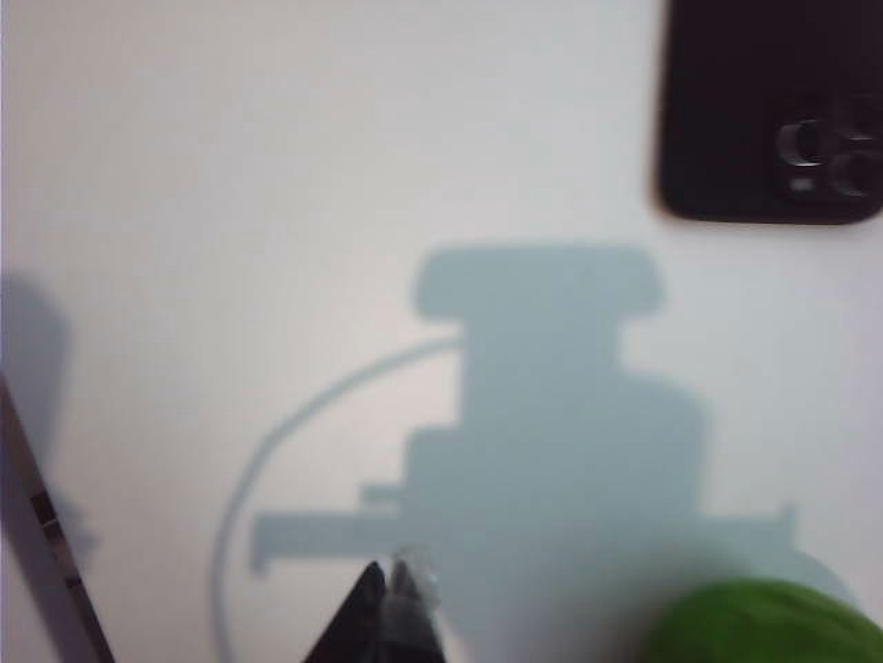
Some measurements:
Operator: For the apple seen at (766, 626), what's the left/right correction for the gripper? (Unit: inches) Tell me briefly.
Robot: I'd say 3.7 inches to the right.
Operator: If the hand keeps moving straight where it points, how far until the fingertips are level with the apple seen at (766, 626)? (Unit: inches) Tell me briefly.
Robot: 1.7 inches along the approach axis.
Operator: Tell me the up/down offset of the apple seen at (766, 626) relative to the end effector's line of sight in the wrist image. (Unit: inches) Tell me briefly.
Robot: 3.0 inches down.
